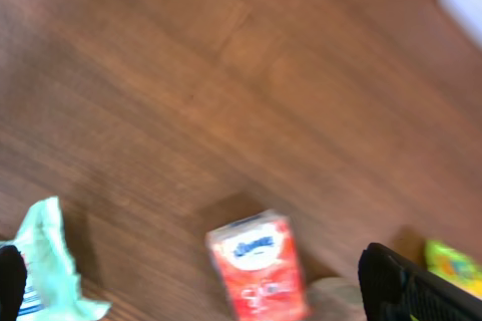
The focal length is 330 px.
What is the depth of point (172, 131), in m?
0.232
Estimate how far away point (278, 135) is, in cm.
25.0
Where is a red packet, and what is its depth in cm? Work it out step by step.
Position in the image: (252, 247)
Edge pixels: (226, 286), (297, 260)
Span in pixels = sqrt((297 - 226)^2 + (286 - 260)^2) = 76 px
True span ≈ 5.1 cm
Distance from the camera = focal length * true span / span in pixels = 330 * 5.1 / 76 = 22.1 cm
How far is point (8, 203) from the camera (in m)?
0.208
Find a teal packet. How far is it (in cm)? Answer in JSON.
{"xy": [45, 306], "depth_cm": 20.0}
